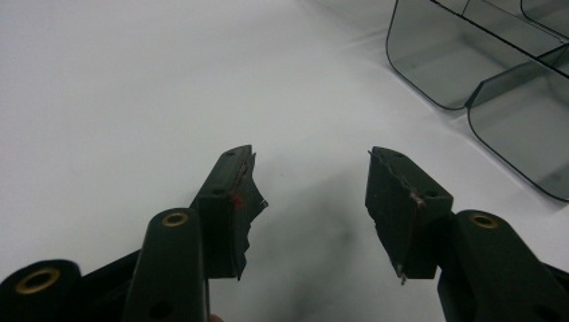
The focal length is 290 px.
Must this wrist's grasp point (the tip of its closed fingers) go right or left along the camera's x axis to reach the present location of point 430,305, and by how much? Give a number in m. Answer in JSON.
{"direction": "right", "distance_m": 0.041}

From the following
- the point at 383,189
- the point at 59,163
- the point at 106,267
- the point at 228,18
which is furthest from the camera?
the point at 228,18

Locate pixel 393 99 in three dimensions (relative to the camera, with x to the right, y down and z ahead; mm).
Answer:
(60, -34, 159)

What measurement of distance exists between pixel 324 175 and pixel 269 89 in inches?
2.52

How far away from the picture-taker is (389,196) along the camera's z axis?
83 mm

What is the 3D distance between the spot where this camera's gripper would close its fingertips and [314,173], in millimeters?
19

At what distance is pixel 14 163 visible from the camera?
138 millimetres

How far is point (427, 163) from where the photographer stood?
0.135m

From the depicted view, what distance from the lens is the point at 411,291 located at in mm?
103

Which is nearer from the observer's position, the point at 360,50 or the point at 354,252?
the point at 354,252

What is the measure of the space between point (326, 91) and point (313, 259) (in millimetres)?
94

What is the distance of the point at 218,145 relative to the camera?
0.468ft

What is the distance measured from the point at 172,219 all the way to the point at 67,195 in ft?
0.304

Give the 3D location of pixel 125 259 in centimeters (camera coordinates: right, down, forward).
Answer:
(-3.5, 2.1, 6.3)

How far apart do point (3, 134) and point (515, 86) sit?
10.54 inches

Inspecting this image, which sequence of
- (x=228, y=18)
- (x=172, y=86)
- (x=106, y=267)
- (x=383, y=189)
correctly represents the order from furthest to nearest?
1. (x=228, y=18)
2. (x=172, y=86)
3. (x=383, y=189)
4. (x=106, y=267)

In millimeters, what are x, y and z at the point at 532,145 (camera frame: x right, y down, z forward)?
(117, -7, 137)

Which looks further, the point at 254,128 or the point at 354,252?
the point at 254,128

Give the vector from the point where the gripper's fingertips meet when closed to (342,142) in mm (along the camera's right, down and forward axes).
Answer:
(19, -16, 29)

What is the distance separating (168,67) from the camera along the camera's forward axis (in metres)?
0.179

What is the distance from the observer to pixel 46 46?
194 millimetres

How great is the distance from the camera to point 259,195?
12.1cm

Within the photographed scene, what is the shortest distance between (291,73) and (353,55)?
0.139ft

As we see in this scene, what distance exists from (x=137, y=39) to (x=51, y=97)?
0.215ft

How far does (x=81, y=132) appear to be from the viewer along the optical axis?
14.9cm

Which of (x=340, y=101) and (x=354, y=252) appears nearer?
(x=354, y=252)

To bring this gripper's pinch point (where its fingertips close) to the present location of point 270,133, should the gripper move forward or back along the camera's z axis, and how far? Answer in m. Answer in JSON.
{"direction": "forward", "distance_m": 0.033}
